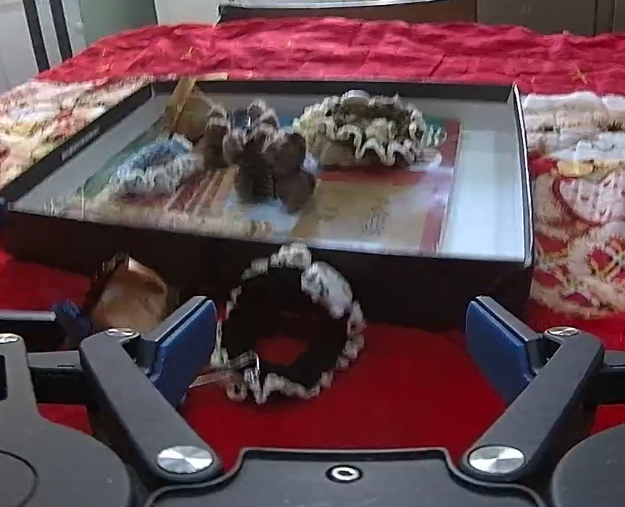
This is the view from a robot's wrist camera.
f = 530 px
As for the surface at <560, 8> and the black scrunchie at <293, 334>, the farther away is the surface at <560, 8>.
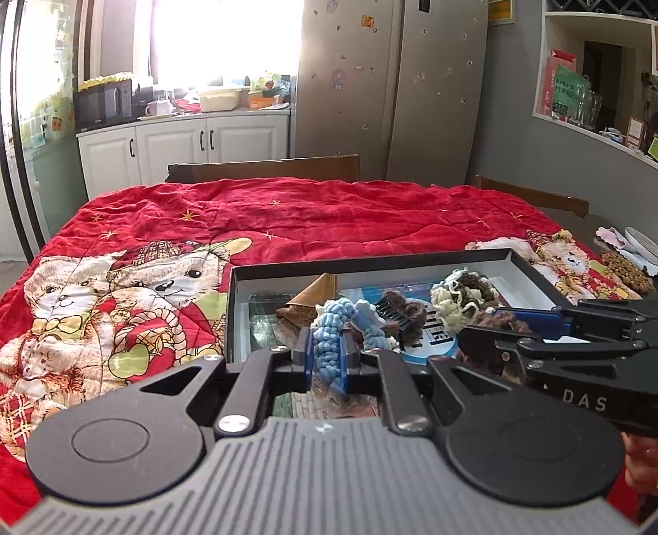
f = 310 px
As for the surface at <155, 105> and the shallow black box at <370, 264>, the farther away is the surface at <155, 105>.
